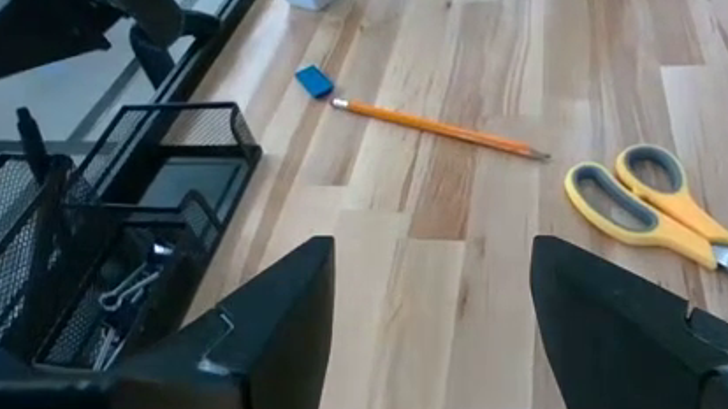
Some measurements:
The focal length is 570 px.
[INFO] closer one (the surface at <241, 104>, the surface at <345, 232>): The surface at <345, 232>.
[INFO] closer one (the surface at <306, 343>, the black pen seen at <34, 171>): The surface at <306, 343>.
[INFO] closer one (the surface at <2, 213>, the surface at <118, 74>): The surface at <2, 213>.
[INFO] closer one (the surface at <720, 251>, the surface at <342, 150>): The surface at <720, 251>.
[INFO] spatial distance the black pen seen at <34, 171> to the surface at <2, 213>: 29 mm.
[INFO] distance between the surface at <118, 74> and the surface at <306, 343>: 2507 mm.
